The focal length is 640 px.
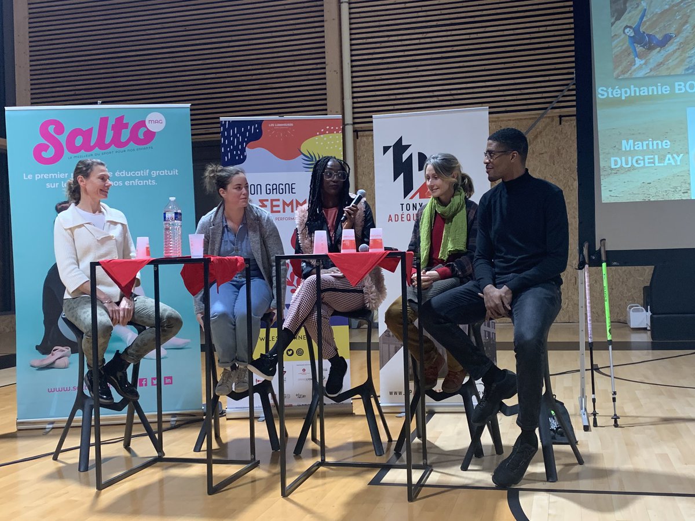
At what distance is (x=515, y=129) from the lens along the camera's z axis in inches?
117

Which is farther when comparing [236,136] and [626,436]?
[236,136]

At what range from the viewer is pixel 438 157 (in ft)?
10.9

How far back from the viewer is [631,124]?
3.65 metres

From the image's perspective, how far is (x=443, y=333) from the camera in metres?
2.83

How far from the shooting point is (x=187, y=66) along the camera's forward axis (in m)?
8.16

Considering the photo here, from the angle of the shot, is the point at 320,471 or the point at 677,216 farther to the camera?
the point at 677,216

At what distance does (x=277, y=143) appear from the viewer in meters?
4.10

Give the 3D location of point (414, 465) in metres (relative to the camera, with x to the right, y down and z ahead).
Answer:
(0.30, 0.92, 2.86)

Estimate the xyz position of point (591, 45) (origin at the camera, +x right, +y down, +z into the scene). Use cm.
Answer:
(143, -126, 373)

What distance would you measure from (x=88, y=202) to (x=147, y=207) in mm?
522

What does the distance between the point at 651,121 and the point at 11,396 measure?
4.93 meters

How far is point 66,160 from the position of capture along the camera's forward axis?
397cm

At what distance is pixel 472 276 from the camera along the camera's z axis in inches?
124

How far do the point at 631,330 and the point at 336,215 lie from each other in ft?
17.5

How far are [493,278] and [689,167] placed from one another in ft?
5.09

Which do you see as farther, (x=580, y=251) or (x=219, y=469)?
(x=580, y=251)

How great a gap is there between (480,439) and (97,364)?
6.37 ft

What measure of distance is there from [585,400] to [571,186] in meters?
4.82

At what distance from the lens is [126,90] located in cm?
825

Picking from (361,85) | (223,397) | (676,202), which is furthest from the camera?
(361,85)

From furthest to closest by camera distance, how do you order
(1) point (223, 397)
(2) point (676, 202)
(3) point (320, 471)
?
(1) point (223, 397) → (2) point (676, 202) → (3) point (320, 471)

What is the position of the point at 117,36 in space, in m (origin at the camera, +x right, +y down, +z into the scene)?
(-2.98, -2.90, 8.25)
